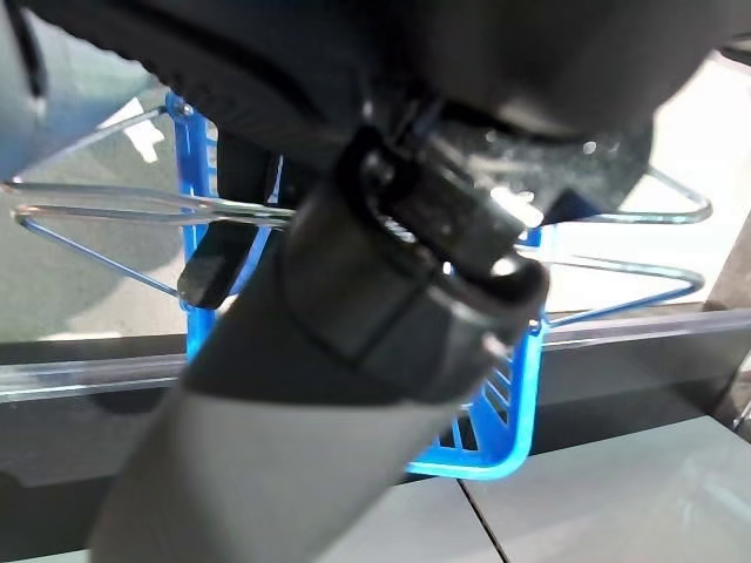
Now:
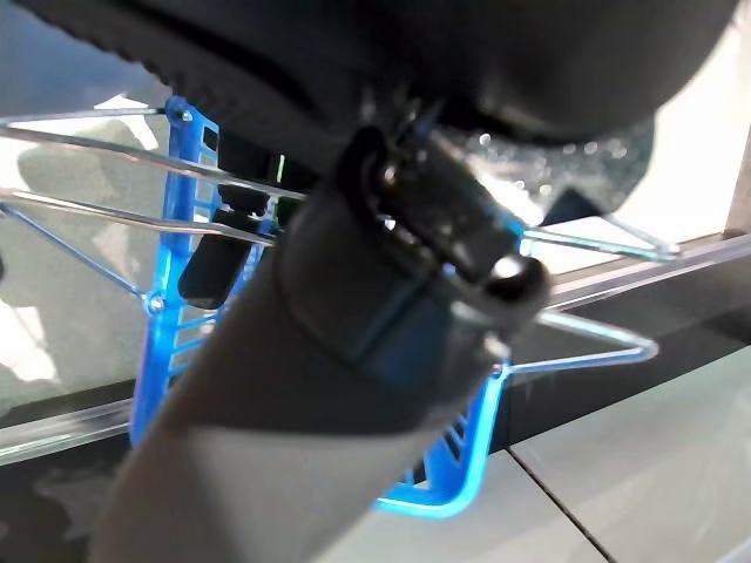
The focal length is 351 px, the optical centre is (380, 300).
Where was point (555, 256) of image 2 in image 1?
hidden
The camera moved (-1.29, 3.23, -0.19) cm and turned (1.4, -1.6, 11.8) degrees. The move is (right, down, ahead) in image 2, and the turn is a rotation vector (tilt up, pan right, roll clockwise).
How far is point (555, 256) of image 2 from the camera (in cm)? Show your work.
Same point in image 1: hidden, so can't triangulate
Estimated depth ≈ 72.0 cm
